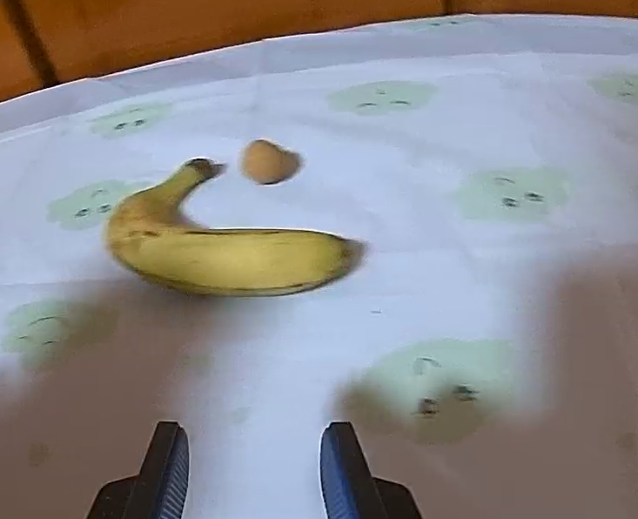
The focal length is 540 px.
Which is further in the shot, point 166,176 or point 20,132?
point 20,132

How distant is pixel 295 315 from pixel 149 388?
69 mm

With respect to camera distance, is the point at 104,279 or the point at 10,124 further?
the point at 10,124

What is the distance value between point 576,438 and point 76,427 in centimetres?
19.7

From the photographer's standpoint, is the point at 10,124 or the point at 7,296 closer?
the point at 7,296

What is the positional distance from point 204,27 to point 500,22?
25.5 centimetres

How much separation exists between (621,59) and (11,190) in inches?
18.49

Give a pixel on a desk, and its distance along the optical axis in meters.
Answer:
(570, 227), 0.241 meters

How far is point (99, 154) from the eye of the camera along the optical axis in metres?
0.345

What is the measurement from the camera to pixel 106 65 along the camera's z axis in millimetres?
460

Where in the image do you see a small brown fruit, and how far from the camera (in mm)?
[267,162], 283 mm

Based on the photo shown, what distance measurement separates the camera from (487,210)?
256mm

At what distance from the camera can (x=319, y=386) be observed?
0.202 metres

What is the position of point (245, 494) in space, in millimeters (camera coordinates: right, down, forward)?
(-24, 82, 173)

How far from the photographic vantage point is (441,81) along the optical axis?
1.139ft

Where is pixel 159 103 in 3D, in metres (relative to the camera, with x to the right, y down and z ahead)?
(-0.117, -0.119, 0.380)

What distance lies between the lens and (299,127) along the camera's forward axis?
32.7cm

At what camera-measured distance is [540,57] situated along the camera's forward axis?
36.2 centimetres

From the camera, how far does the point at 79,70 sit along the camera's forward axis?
0.460 meters
